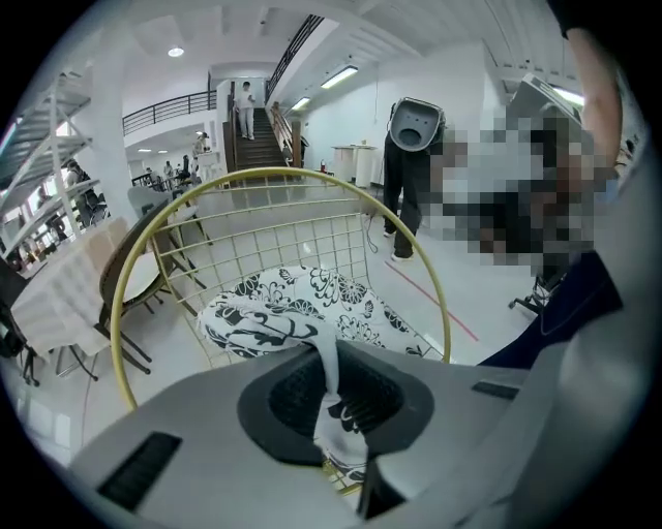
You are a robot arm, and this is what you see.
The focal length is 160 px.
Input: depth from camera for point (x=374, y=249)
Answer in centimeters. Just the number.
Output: 136.2
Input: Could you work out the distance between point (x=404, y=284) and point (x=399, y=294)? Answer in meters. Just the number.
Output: 0.120
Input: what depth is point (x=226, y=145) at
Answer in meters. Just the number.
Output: 2.045
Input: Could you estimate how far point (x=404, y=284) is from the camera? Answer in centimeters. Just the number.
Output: 100.5
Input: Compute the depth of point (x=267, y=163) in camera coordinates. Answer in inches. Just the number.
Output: 119.9
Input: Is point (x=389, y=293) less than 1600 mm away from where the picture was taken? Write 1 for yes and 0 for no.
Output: 1
